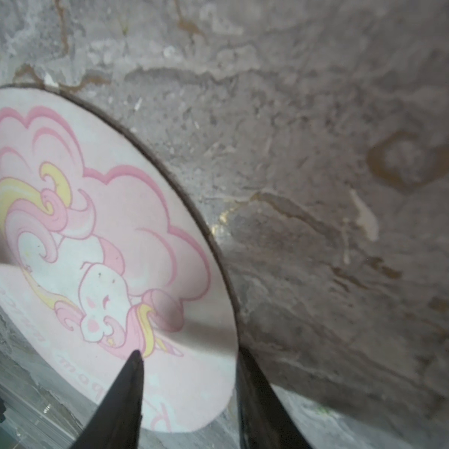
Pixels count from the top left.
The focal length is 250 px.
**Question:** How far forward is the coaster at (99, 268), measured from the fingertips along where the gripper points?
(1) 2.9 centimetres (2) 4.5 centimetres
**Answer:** 1

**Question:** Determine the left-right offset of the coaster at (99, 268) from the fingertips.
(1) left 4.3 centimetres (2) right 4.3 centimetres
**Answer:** 1

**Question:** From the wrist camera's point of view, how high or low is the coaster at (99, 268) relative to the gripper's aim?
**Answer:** up 2.0 centimetres

